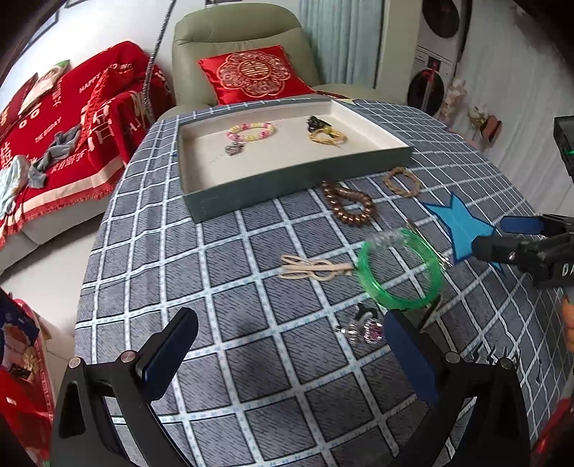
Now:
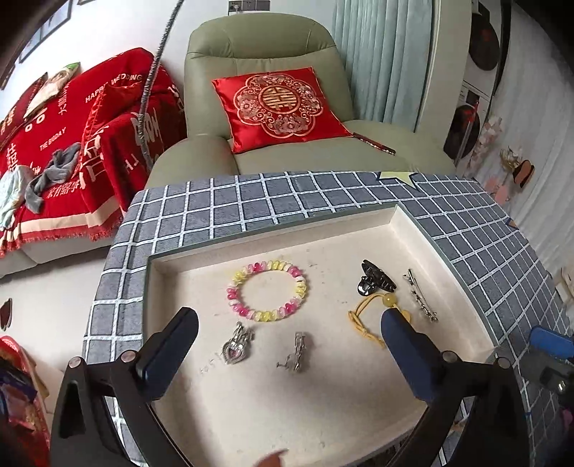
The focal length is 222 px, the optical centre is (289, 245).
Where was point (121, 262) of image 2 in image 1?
[151, 145]
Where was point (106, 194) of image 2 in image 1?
[111, 155]
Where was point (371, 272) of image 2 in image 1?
[313, 120]
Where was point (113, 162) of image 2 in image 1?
[119, 125]
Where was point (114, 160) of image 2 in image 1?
[121, 124]
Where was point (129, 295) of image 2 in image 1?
[158, 155]
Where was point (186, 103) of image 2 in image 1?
[175, 81]
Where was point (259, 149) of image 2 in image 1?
hidden
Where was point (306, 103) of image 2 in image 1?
[277, 71]
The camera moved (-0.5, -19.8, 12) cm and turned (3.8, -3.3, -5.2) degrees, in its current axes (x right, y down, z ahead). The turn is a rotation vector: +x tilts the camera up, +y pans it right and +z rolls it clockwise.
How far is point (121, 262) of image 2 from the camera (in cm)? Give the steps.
Match in image 1: (151, 145)
Lens distortion: too large to triangulate
Depth by eye ≈ 21.6 cm
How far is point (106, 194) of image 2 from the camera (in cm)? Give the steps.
Match in image 1: (111, 155)
Lens distortion: too large to triangulate
Depth by eye ≈ 53.4 cm
